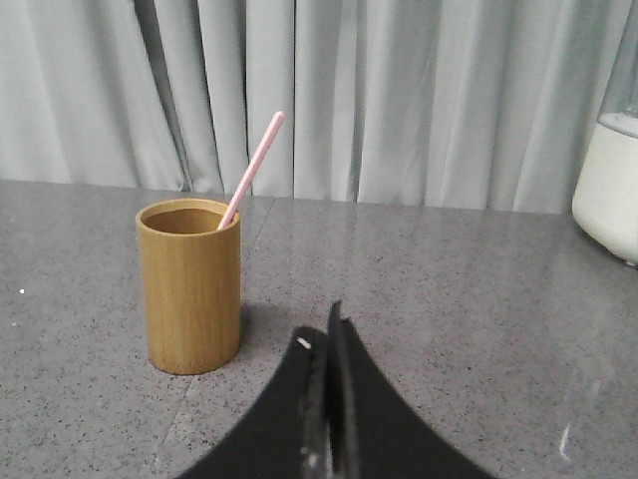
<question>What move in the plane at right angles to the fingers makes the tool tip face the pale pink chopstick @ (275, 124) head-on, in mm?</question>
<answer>38 mm left and 9 mm up</answer>
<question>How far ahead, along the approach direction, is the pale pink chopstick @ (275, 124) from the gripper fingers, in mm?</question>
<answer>307 mm</answer>
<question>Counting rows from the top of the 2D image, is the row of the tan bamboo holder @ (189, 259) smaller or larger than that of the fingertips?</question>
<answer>smaller</answer>
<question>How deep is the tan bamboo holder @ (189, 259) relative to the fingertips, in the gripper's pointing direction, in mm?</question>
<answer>242 mm</answer>
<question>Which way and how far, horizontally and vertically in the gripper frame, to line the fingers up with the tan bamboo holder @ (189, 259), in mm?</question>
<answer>100 mm left and 83 mm down</answer>
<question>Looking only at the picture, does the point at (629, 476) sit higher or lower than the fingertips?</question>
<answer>lower</answer>
